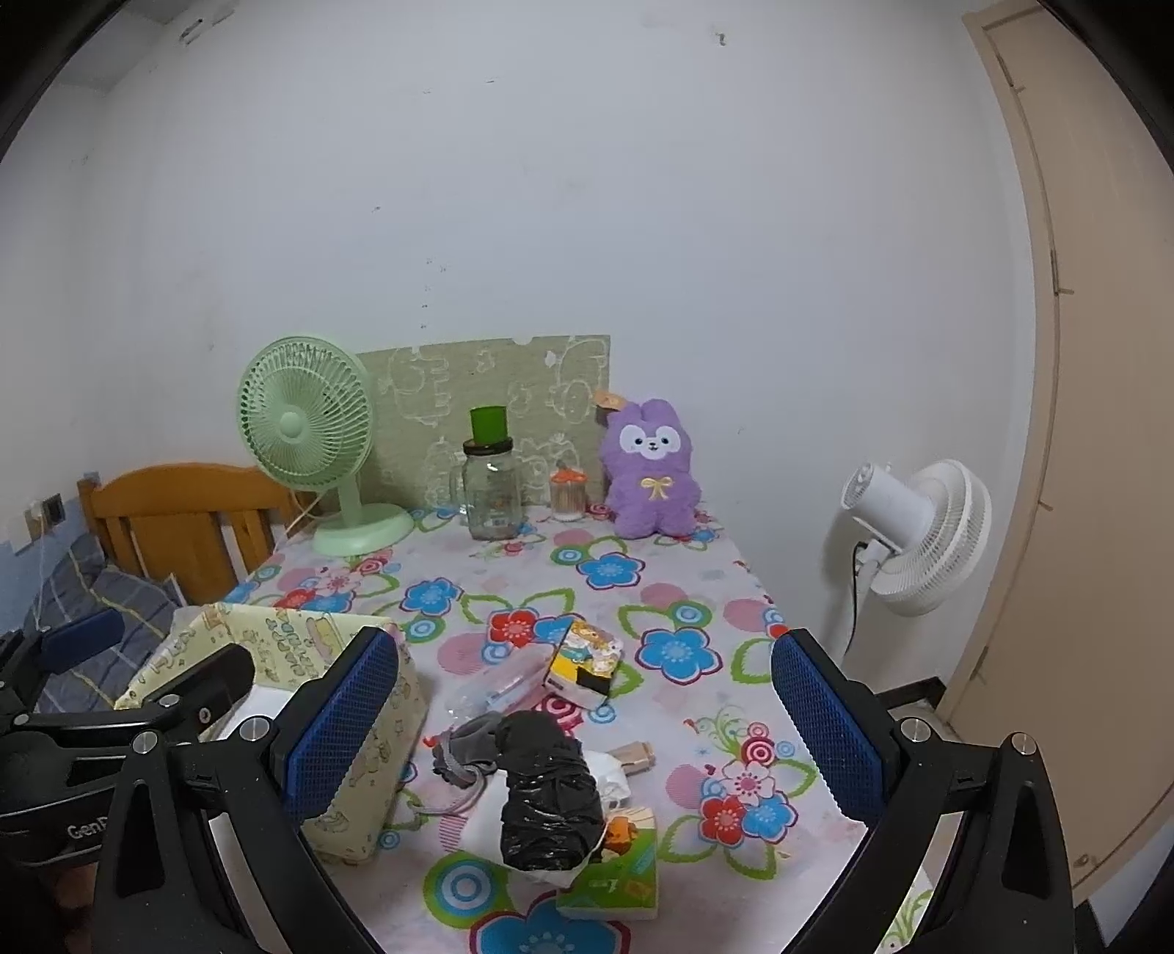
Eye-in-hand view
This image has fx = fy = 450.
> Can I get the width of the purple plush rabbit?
~12.0 centimeters
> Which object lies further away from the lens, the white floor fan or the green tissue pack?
the white floor fan
